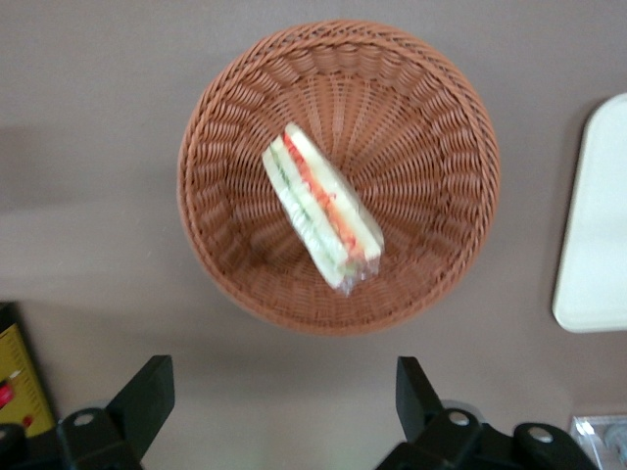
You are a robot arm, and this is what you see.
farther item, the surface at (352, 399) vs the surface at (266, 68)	surface at (352, 399)
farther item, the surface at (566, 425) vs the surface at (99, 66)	surface at (566, 425)
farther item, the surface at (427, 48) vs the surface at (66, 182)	surface at (66, 182)
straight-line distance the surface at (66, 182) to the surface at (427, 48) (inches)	14.8
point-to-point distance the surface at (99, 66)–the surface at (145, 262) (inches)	8.0
